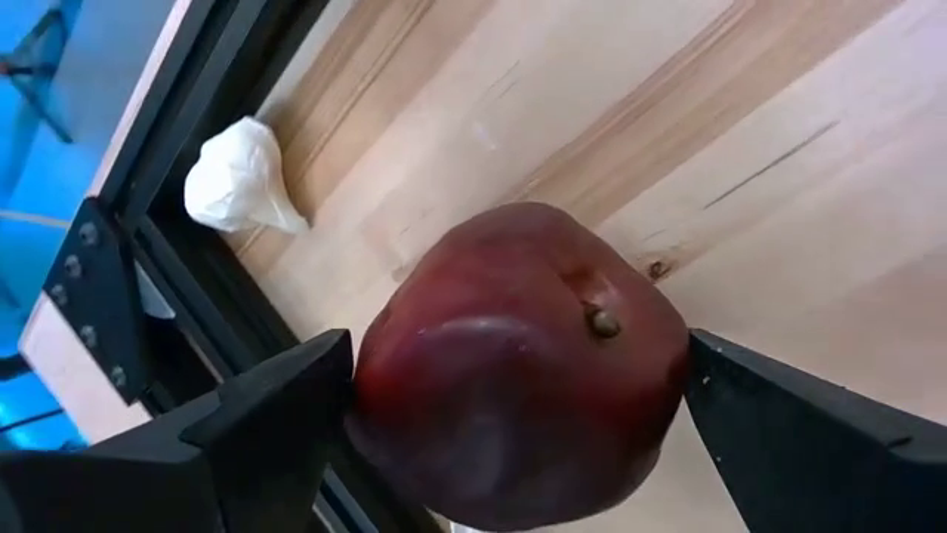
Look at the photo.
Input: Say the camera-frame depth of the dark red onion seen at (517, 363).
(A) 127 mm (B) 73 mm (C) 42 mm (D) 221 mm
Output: B
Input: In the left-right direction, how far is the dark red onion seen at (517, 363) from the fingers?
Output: left 4 mm
